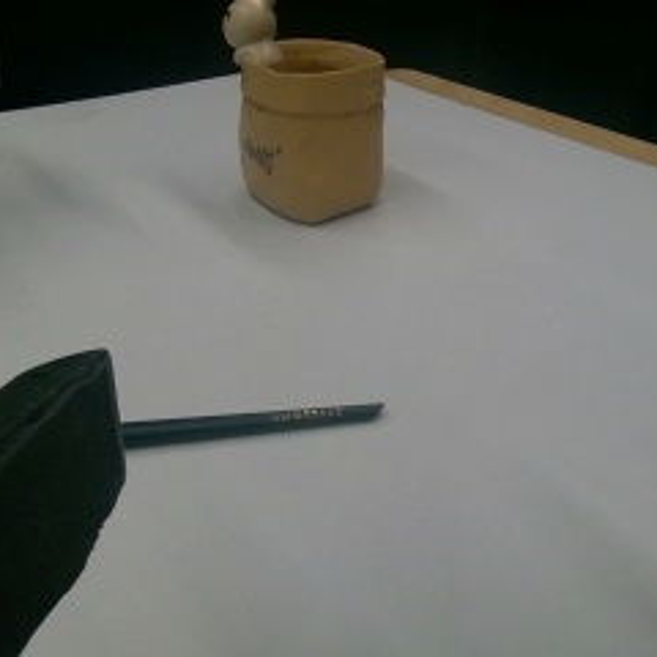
Prompt: the cup, width
Response: 7.6 cm

Prompt: Which is nearer to us in this shot, the pen or the cup?
Response: the pen

Prompt: Between the cup located at column 313, row 97 and the pen located at column 184, row 431, what's the distance?
Response: 17.0 cm

